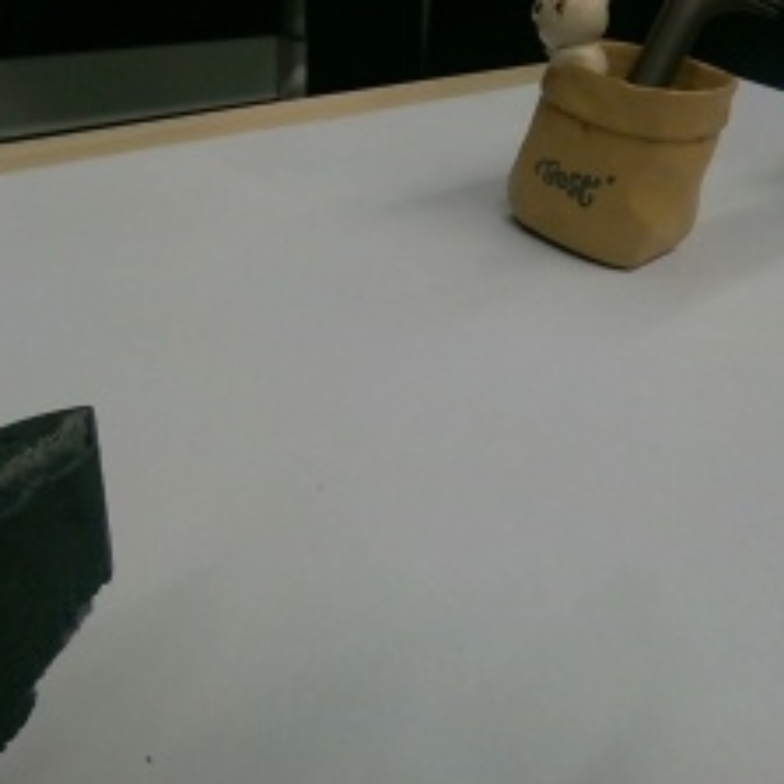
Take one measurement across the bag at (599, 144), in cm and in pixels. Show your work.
Real span ≈ 7.4 cm
Endpoints: (534, 123), (700, 179)
Span in pixels = √((700 - 534)² + (179 - 123)²) = 175 px
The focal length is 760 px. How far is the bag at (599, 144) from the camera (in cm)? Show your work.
Depth = focal length · real span / span in pixels = 760 · 7.4 / 175 = 32.1 cm
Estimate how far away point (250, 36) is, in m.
1.801
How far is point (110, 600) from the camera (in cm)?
17.3
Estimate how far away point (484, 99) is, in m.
0.522
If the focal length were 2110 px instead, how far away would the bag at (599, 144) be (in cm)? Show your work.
Depth = focal length · real span / span in pixels = 2110 · 7.4 / 175 = 89.2 cm
